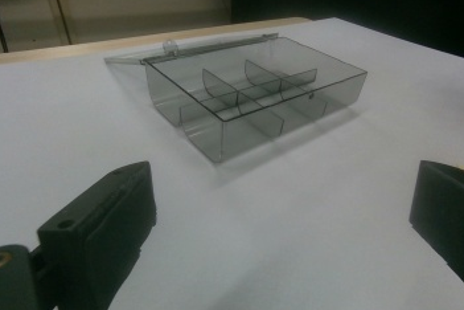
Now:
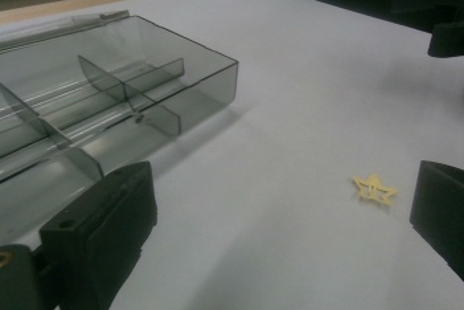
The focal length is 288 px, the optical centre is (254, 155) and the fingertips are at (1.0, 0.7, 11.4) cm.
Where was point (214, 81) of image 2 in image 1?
[341, 86]
